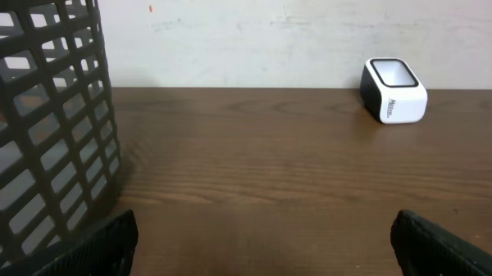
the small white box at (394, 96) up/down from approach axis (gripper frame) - 7.7 cm down
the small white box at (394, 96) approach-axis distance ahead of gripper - 36.5 cm
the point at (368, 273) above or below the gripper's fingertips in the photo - below
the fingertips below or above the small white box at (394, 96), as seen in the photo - below
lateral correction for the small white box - 22.4 cm right
